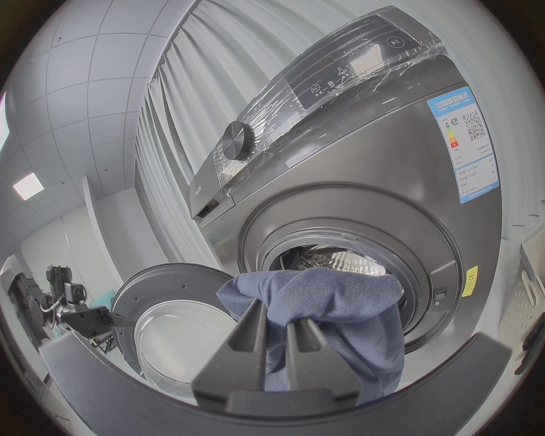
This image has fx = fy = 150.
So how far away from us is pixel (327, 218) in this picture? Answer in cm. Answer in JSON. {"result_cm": 20.0}
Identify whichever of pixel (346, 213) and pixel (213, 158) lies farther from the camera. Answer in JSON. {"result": "pixel (213, 158)"}
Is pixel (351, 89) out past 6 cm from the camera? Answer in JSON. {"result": true}
